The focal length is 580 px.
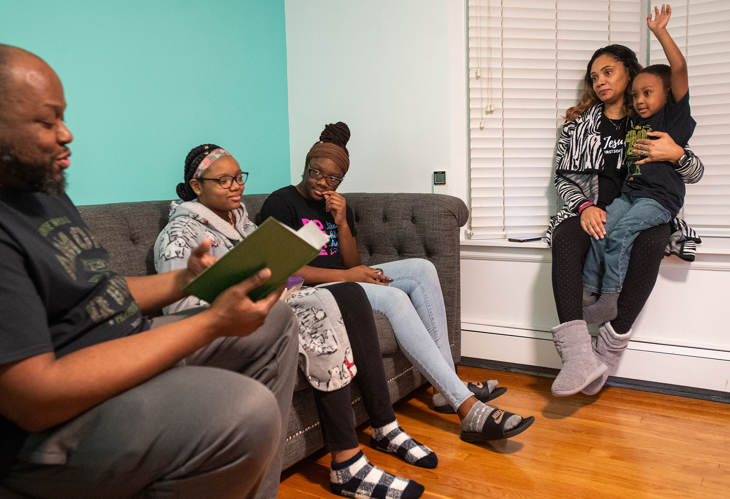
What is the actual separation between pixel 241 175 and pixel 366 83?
1.27 metres

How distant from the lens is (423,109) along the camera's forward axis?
2.91 meters

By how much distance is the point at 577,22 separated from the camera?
2817 millimetres

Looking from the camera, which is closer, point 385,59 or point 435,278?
point 435,278

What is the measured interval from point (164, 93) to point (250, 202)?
0.58m

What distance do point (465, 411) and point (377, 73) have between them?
5.96 feet

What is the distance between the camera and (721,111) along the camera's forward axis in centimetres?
262

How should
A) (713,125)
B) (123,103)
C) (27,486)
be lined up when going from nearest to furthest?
(27,486), (123,103), (713,125)

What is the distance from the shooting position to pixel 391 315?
6.70ft

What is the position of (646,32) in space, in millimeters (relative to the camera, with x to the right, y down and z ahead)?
(1341, -1035, 2799)

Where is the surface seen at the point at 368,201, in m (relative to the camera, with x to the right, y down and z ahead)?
(0.01, -0.22, 2.69)

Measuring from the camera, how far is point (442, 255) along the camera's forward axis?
2492mm

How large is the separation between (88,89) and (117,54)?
0.20 meters

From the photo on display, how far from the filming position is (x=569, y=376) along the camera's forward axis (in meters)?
2.19

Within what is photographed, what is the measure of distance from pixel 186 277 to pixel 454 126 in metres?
1.85

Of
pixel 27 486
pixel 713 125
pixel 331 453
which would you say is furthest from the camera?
pixel 713 125

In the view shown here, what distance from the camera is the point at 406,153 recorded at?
9.71 ft

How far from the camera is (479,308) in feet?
9.41

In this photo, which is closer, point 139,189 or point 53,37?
point 53,37

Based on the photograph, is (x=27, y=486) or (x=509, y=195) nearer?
(x=27, y=486)

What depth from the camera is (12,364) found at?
32.3 inches

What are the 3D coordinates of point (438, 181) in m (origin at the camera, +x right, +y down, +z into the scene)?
(0.36, -0.34, 2.90)

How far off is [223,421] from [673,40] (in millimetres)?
2654
